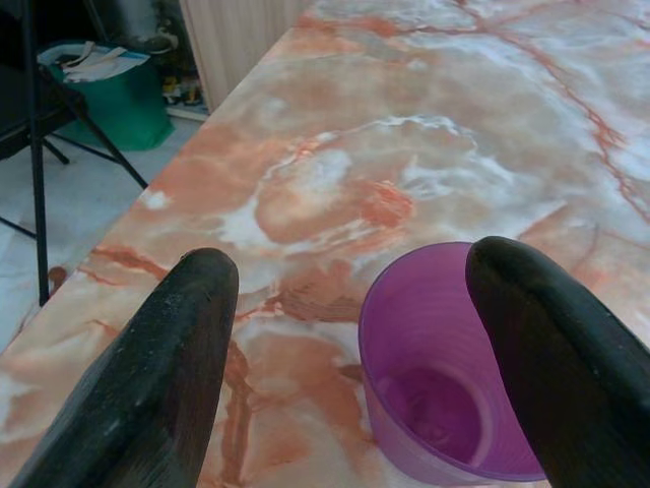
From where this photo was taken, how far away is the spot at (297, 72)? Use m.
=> 0.391 metres
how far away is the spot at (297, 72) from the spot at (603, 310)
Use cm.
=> 37.5 centimetres
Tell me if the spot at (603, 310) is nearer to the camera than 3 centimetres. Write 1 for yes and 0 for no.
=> 0
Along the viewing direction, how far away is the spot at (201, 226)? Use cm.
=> 26.6 centimetres
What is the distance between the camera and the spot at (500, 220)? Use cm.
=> 26.5 centimetres
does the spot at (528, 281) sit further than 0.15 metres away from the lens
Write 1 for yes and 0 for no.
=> 0
